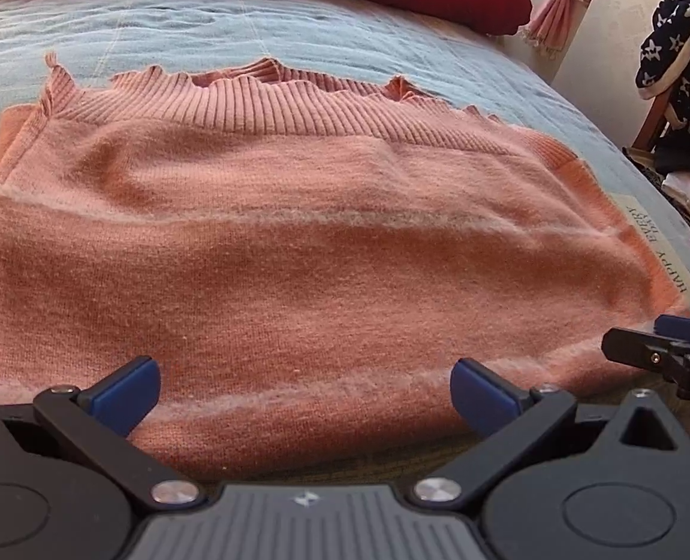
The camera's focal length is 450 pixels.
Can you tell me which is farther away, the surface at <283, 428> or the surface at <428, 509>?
the surface at <283, 428>
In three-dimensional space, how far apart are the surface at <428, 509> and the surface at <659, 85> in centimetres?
~133.8 cm
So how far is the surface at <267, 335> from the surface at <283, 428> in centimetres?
~3.9 cm
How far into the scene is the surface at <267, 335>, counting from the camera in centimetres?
~17.3 cm
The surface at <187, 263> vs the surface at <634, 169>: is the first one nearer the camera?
yes
